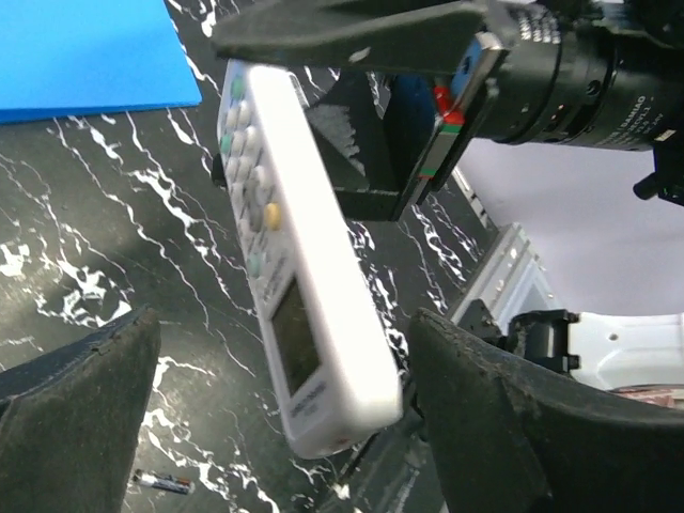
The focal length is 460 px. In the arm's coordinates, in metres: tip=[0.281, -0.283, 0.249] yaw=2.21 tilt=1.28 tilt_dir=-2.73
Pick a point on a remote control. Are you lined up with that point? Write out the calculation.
Remote control: at (299, 278)
Spot straight below the gripper: (93, 370)
Gap right in the picture ≈ -0.020 m (measured parallel to the ground, though from here the point appears right of the landing spot)
Gap up in the picture ≈ 0.000 m
Picture right, in the arm's axes = (cos(yaw), sin(yaw)) = (cos(2.21), sin(2.21)) = (-0.597, 0.803)
Picture up, in the arm's axes = (-sin(yaw), cos(yaw)) = (-0.803, -0.597)
Move = gap right × picture right + gap up × picture up = -0.020 × (-0.597, 0.803) + 0.000 × (-0.803, -0.597) = (0.012, -0.016) m
New position = tip + move = (0.281, -0.283) + (0.012, -0.016) = (0.293, -0.299) m
Distance to move = √(0.012² + (-0.016)²) = 0.02000 m
Lined up (within 0.02 m)? 0.02000 ≥ 0.02, so no
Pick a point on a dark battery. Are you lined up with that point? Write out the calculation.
Dark battery: at (161, 482)
Spot straight below the gripper: (93, 370)
Gap right in the picture ≈ 0.056 m
Gap up in the picture ≈ -0.077 m
Picture right, in the arm's axes = (cos(yaw), sin(yaw)) = (cos(2.21), sin(2.21)) = (-0.597, 0.803)
Picture up, in the arm's axes = (-sin(yaw), cos(yaw)) = (-0.803, -0.597)
Move = gap right × picture right + gap up × picture up = 0.056 × (-0.597, 0.803) + (-0.077) × (-0.803, -0.597) = (0.028, 0.091) m
New position = tip + move = (0.281, -0.283) + (0.028, 0.091) = (0.309, -0.192) m
Distance to move = √(0.028² + 0.091²) = 0.095 m
Lined up (within 0.02 m)? 0.095 ≥ 0.02, so no
